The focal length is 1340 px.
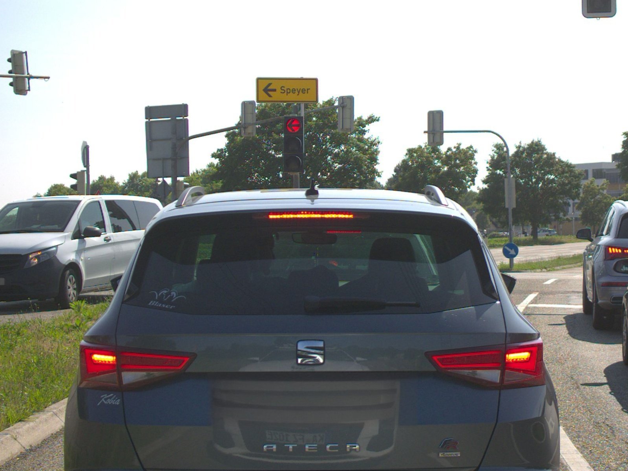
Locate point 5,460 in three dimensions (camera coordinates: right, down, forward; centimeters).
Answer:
(-183, 132, 798)

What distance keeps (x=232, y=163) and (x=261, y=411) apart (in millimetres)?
66166

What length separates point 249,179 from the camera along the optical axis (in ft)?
225

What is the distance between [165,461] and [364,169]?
63.9 m

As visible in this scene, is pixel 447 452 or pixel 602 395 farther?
pixel 602 395

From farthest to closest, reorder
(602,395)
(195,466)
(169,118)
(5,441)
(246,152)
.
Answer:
(246,152) → (169,118) → (602,395) → (5,441) → (195,466)

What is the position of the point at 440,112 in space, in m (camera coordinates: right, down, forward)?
(4.87, -4.70, 51.67)

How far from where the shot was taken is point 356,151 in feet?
223

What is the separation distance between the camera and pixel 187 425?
4.34 meters

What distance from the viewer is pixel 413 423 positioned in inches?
172

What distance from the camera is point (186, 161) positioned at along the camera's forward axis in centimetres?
5245

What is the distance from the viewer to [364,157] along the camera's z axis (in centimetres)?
6810

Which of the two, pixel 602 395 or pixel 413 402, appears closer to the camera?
pixel 413 402

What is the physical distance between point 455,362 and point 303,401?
524 millimetres

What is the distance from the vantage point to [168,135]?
53.4 meters

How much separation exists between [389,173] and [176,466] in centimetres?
6655

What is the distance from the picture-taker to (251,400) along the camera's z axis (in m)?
4.45

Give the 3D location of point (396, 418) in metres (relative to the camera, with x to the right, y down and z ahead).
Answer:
(0.27, 0.60, 4.43)

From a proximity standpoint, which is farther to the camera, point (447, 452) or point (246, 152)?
point (246, 152)

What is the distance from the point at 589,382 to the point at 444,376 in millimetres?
7860

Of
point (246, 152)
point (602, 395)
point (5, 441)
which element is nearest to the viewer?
point (5, 441)

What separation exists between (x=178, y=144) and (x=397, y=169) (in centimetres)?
2026

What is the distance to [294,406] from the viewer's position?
14.6 ft
